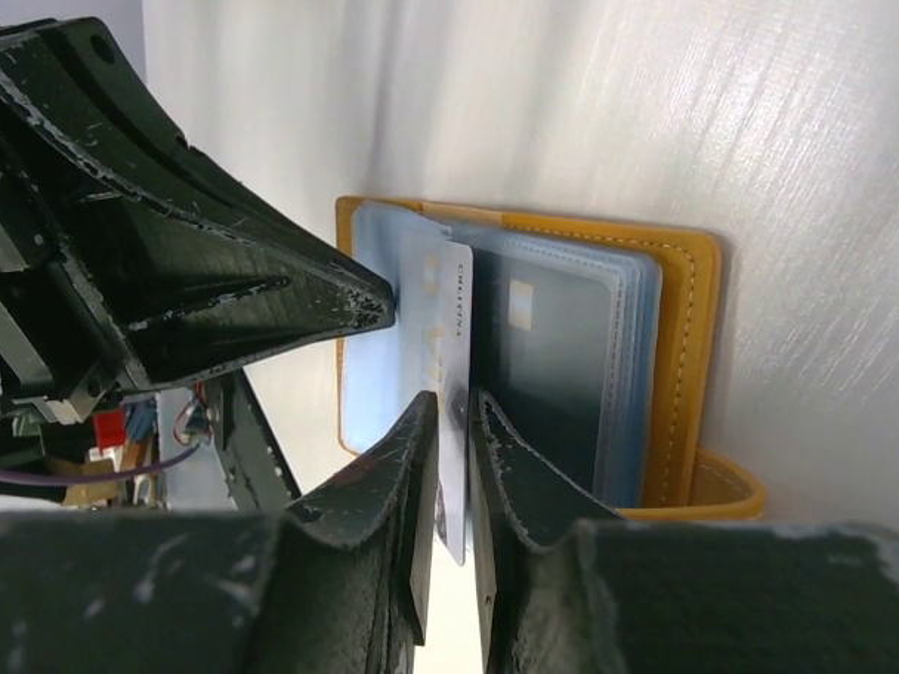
Query: With respect to the gripper, is the card holder located at <691, 482> located on the left or on the right?
Result: Right
